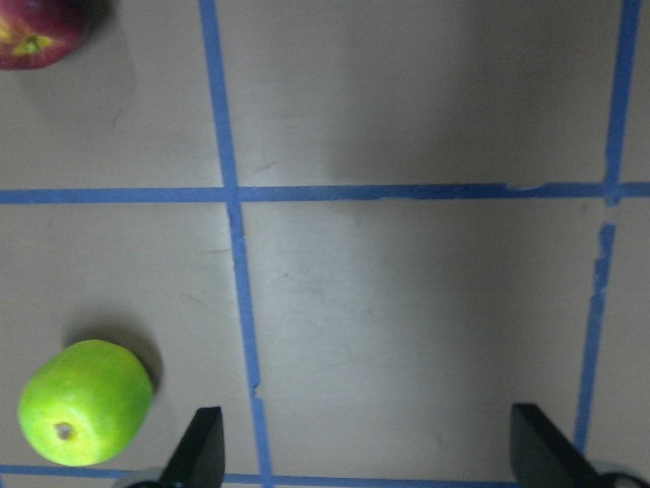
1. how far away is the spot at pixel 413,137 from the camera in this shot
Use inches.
11 in.
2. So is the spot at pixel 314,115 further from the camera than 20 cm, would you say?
Yes.
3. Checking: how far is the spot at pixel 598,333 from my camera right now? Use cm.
32 cm.
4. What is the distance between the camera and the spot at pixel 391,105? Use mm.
284 mm.
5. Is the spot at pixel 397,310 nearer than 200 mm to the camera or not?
No.
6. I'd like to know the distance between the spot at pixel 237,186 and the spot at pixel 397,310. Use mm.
138 mm.
